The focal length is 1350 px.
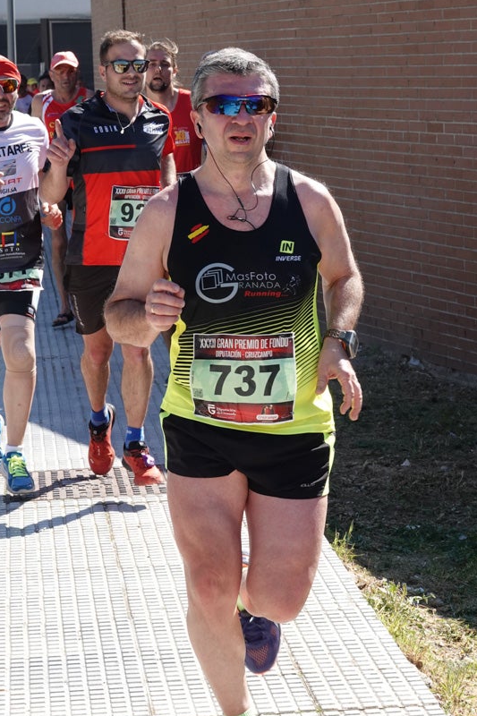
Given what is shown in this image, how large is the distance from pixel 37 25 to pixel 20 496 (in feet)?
173

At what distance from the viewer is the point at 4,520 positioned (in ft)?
22.0

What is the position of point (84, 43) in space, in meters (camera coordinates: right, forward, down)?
(-6.50, 57.19, -13.29)

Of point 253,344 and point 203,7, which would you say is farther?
point 203,7

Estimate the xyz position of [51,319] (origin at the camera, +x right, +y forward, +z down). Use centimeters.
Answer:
(-178, 1282, -36)

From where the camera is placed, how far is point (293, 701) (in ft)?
15.1

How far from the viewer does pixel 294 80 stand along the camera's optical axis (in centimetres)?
1218

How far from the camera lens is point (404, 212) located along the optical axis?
34.3ft

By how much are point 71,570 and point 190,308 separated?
231cm

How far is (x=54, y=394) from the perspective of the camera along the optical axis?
9643 mm

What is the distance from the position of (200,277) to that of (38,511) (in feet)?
10.3

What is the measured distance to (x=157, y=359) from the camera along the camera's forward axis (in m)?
10.7

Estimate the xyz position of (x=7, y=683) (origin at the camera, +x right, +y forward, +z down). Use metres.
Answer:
(-0.82, 4.80, 1.16)

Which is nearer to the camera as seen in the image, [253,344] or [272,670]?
[253,344]

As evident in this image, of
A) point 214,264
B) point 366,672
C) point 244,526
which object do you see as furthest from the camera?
point 244,526

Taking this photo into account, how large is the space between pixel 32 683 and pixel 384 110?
6830mm

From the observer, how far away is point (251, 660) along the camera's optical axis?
4373mm

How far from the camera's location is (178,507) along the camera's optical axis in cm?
403

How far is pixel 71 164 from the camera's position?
706 cm

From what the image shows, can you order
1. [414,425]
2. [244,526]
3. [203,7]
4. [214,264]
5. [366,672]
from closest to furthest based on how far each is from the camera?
[214,264]
[366,672]
[244,526]
[414,425]
[203,7]

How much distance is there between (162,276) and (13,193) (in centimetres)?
317

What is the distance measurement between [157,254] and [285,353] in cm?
49

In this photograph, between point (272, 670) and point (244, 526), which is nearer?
point (272, 670)
